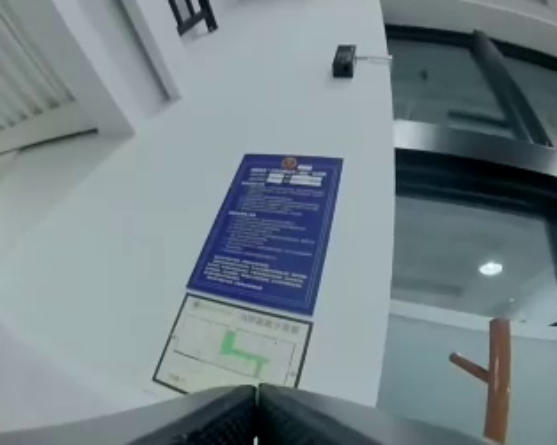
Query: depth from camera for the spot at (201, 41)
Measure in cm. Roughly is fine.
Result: 173 cm from the camera.
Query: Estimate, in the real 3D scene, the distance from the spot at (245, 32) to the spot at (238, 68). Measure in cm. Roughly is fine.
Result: About 61 cm apart.
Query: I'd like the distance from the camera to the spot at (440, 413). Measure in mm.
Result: 620 mm from the camera.
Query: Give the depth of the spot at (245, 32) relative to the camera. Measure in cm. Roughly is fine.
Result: 163 cm from the camera.
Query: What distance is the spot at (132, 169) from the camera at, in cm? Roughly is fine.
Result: Roughly 93 cm from the viewpoint.
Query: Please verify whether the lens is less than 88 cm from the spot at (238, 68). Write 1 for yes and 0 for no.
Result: 0
